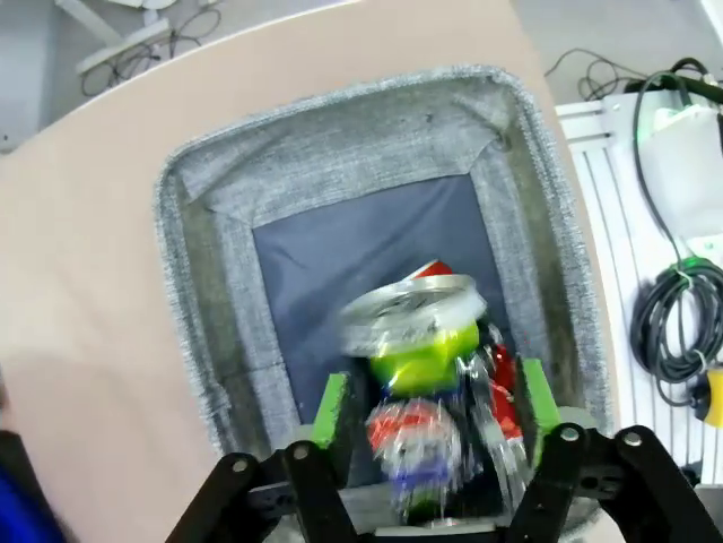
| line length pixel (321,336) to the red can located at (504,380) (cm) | 12.4 |
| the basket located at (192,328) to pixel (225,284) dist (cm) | 6.2 |
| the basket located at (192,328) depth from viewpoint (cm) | 21.3 |
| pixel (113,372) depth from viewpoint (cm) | 30.4 |
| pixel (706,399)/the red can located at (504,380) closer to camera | red can located at (504,380) |
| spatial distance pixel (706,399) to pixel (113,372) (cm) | 65.6 |
